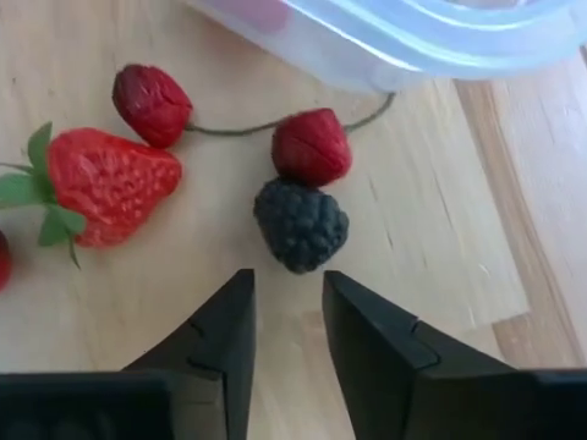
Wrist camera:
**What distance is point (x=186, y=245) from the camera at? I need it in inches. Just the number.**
4.7

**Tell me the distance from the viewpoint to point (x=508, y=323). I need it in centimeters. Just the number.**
12.7

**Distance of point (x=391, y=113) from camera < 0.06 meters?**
No

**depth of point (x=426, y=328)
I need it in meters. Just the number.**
0.073

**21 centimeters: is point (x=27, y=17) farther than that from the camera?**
No

